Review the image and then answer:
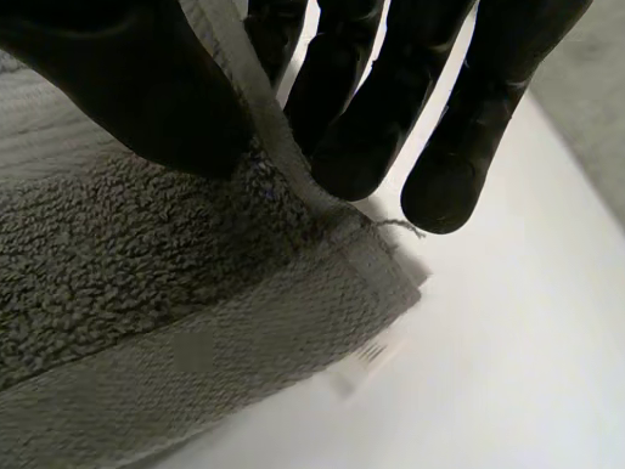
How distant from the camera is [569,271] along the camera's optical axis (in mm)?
447

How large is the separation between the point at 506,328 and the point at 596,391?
0.100 metres

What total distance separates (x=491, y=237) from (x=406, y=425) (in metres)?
0.189

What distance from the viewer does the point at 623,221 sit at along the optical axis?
21.55 inches

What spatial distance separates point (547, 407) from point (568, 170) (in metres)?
0.298

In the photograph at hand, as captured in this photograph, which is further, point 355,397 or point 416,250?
point 416,250

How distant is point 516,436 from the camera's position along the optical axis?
0.322 m

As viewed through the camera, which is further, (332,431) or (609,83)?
(609,83)

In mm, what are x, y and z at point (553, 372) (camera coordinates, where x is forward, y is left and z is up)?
(369, -181, -104)

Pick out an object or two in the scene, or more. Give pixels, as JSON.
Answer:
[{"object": "small white label", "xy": [371, 359]}]

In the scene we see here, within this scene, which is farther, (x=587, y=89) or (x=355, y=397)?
(x=587, y=89)

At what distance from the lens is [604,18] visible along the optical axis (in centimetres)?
51.3

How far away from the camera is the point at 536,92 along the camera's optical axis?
57.4 cm

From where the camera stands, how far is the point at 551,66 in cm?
55.7

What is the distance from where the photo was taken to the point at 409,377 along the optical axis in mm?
296

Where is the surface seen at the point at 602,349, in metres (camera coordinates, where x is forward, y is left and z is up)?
(0.418, -0.246, -0.098)

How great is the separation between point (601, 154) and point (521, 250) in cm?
21.7

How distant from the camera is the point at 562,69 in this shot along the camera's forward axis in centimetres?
55.1
